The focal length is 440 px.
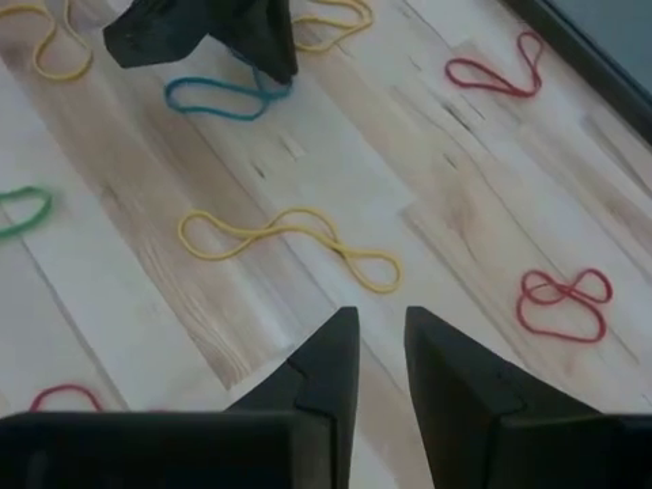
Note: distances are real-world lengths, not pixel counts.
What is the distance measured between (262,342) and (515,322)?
6.57 inches

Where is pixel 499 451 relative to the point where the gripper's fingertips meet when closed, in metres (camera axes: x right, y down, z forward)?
(0.008, 0.008, -0.052)

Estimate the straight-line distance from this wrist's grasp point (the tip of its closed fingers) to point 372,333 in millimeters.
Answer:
165

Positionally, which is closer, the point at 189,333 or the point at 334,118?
the point at 189,333

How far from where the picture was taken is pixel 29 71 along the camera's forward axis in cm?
29.6

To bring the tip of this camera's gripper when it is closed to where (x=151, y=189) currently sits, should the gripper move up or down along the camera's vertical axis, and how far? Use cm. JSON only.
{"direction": "up", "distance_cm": 5.4}

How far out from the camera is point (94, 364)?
235 millimetres

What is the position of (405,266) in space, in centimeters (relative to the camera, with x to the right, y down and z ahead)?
(5.3, 1.5, 29.1)

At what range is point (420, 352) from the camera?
0.294 ft

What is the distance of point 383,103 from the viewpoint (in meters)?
0.341

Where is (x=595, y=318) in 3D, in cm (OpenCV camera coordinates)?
(19.1, 5.2, 30.3)

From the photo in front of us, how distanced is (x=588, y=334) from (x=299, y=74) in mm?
282

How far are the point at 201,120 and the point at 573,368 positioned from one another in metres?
0.302

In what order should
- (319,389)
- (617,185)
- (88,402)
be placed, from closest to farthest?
(319,389) → (88,402) → (617,185)

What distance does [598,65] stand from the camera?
1.273 feet

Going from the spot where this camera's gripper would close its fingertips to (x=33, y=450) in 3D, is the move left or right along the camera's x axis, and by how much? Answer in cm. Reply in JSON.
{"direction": "left", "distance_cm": 3.8}

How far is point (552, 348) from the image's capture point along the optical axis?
11.33 inches

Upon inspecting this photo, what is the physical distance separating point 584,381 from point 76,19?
0.431m

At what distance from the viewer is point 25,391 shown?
8.86 inches

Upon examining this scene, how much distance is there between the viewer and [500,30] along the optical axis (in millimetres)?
402

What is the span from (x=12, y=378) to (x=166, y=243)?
10.1 centimetres

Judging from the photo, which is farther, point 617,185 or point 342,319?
point 617,185

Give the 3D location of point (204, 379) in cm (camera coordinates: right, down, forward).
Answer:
(-6.6, 7.4, 24.2)

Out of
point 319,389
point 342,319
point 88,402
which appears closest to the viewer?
point 319,389

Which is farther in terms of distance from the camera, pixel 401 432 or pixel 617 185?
pixel 617 185

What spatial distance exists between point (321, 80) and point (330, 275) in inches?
6.18

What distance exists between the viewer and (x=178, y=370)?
24.2cm
